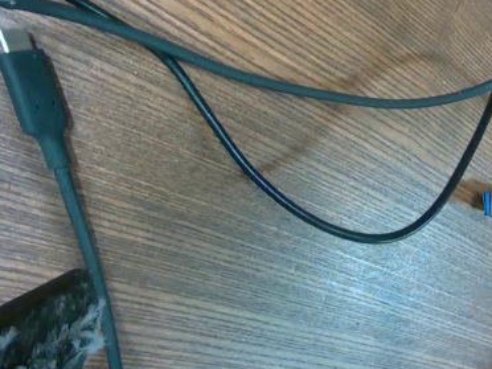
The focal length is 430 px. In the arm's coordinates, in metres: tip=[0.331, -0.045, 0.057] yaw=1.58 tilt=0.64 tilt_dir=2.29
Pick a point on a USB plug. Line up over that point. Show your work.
USB plug: pixel (33, 85)
Where the gripper would land: (208, 225)
Offset right in the picture ≈ -0.053 m
Offset up in the picture ≈ 0.048 m
Picture right, in the arm's axes = (cos(yaw), sin(yaw)) = (cos(1.58), sin(1.58)) = (-0.009, 1.000)
Picture up, in the arm's axes = (-sin(yaw), cos(yaw)) = (-1.000, -0.009)
Move = offset right × picture right + offset up × picture up = -0.053 × (-0.009, 1.000) + 0.048 × (-1.000, -0.009) = (-0.048, -0.053) m
Target = tip + move = (0.331, -0.045) + (-0.048, -0.053) = (0.283, -0.098) m
Distance to move = √((-0.048)² + (-0.053)²) = 0.072 m
Lined up already (within 0.02 m)? 0.072 ≥ 0.02, so no
